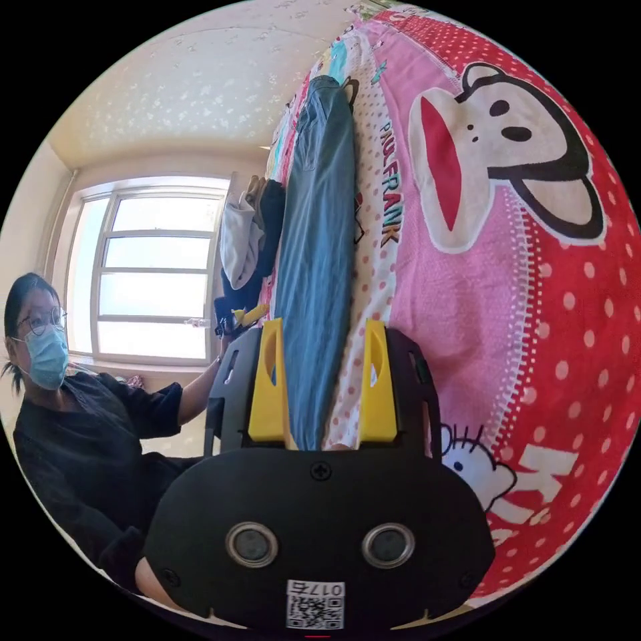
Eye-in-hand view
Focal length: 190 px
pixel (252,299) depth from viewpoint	0.830 m
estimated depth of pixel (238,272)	0.516 m
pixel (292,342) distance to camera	0.319 m
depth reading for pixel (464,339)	0.096 m
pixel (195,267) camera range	1.493 m
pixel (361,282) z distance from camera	0.204 m
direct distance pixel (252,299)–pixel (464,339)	0.851 m
